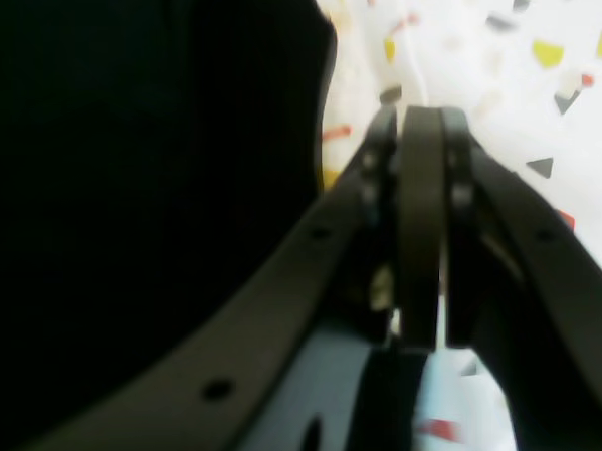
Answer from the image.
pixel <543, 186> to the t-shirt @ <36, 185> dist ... 20.2 centimetres
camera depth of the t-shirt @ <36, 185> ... 24.9 centimetres
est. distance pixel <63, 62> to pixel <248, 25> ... 7.7 centimetres
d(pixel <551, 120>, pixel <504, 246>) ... 14.0 centimetres
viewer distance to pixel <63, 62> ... 24.2 centimetres
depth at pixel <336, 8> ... 21.4 centimetres
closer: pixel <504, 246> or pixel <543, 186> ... pixel <504, 246>
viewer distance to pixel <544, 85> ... 19.6 centimetres
